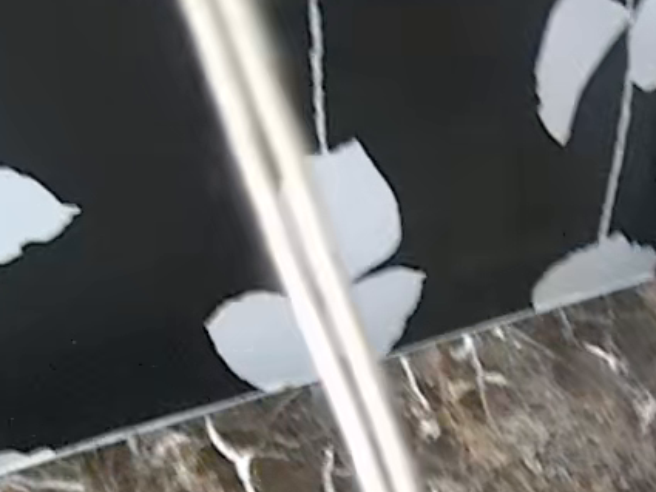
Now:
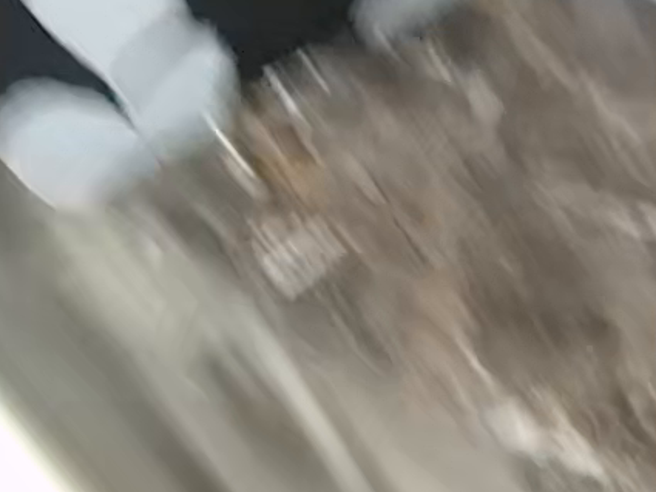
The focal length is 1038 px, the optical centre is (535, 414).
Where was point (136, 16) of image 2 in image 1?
[358, 245]
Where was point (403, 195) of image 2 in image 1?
[562, 477]
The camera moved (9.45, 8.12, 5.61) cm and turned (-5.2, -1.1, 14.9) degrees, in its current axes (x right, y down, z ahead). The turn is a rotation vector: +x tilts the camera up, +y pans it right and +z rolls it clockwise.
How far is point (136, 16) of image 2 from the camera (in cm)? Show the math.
In image 1: (358, 245)
Lens distortion: small, but non-square pixels can throw off triangulation
Depth by eye ≈ 56.8 cm
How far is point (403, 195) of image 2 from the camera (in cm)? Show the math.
In image 1: (562, 477)
Lens distortion: small, but non-square pixels can throw off triangulation
Depth by eye ≈ 51.0 cm
